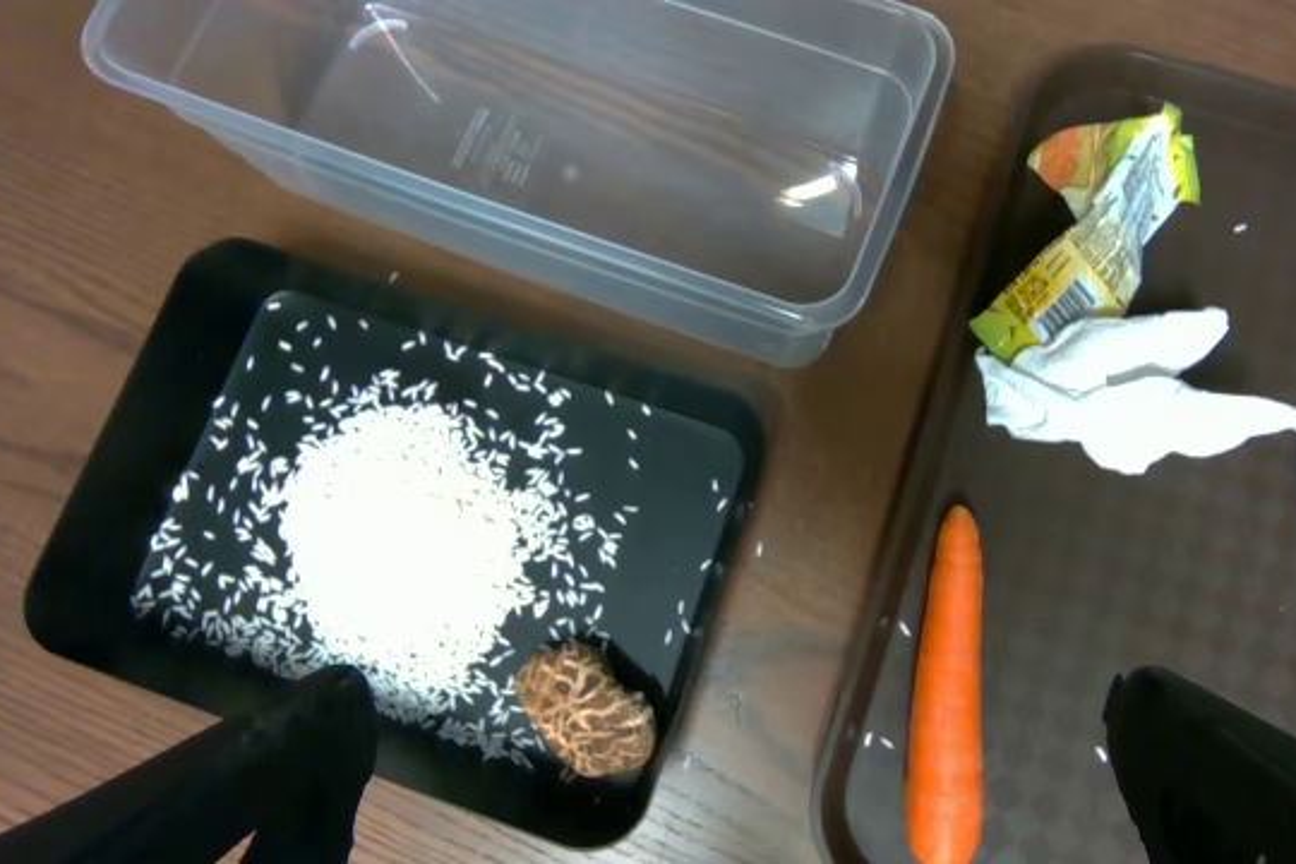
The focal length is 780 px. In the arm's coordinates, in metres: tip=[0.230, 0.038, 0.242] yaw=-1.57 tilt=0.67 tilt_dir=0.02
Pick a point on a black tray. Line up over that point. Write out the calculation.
Black tray: at (73, 529)
Where the gripper would land: (751, 631)
Offset right in the image ≈ -0.290 m
Offset up in the image ≈ 0.038 m
Image right, in the arm's axes = (cos(yaw), sin(yaw)) = (cos(-1.57), sin(-1.57)) = (0.001, -1.000)
Image up, in the arm's axes = (-sin(yaw), cos(yaw)) = (1.000, 0.001)
Move = offset right × image right + offset up × image up = -0.290 × (0.001, -1.000) + 0.038 × (1.000, 0.001) = (0.038, 0.290) m
Target = tip + move = (0.230, 0.038) + (0.038, 0.290) = (0.268, 0.328) m
Distance to move = √(0.038² + 0.290²) = 0.292 m
Lined up to begin with (within 0.02 m)? 0.292 ≥ 0.02, so no
